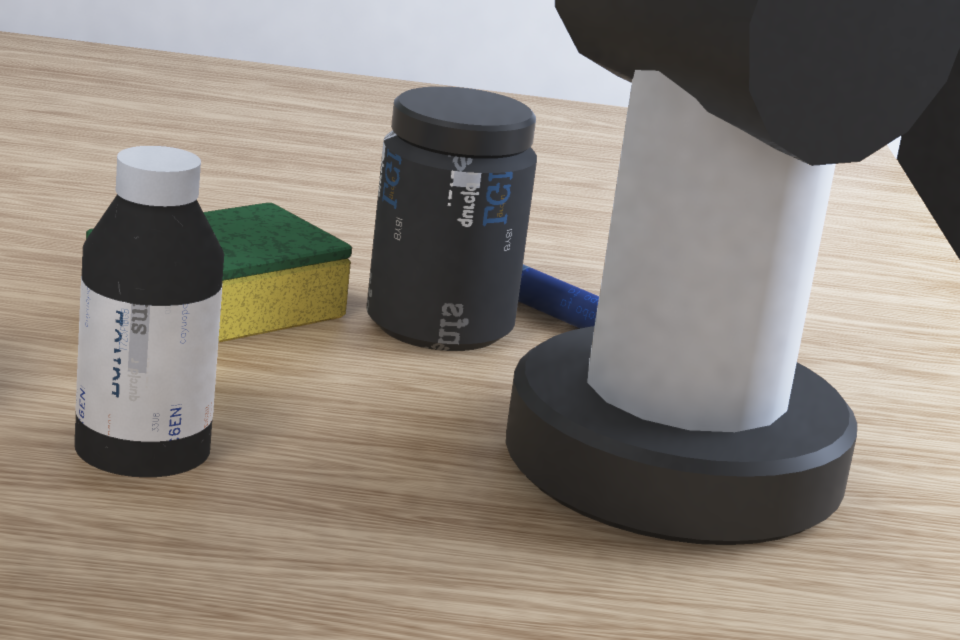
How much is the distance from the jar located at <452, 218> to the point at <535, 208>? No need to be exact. 24 cm
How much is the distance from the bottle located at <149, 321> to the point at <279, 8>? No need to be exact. 62 cm
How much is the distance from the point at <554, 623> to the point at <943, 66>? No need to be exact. 24 cm
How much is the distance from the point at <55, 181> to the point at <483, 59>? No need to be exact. 37 cm
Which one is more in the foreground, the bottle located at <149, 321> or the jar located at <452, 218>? The bottle
